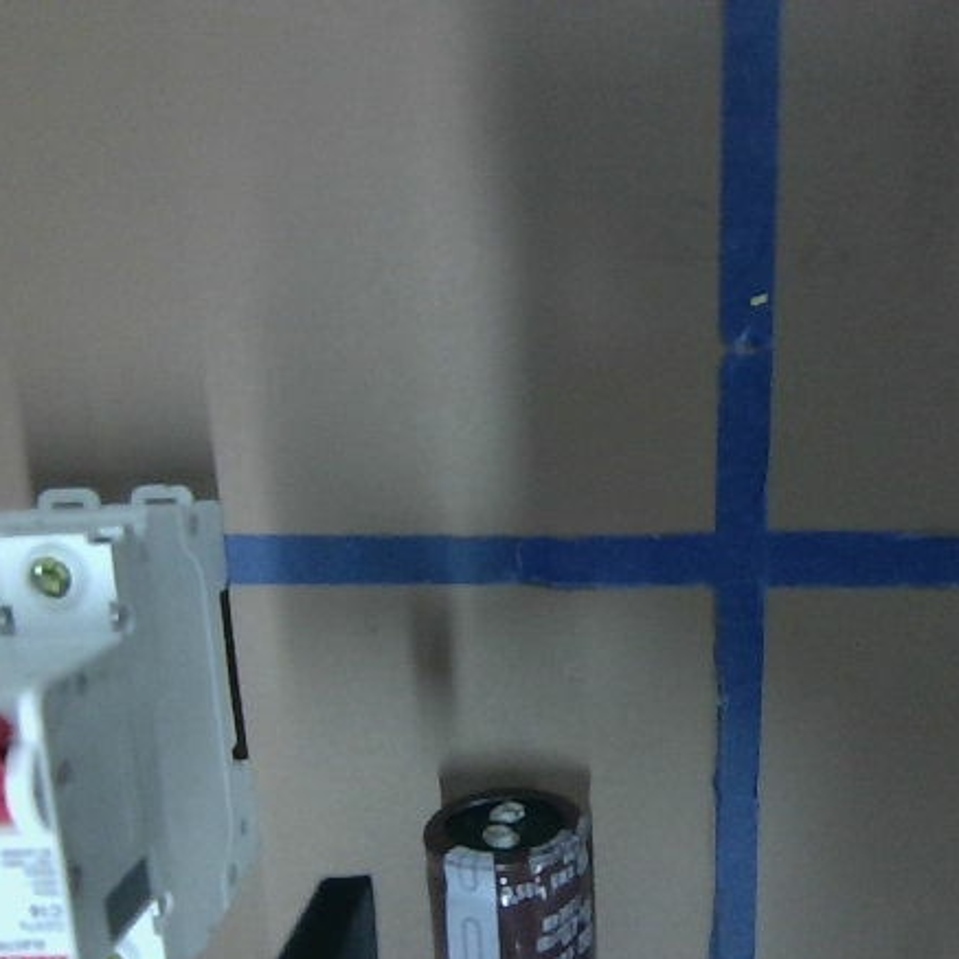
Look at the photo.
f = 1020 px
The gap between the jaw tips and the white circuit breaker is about 90 mm.
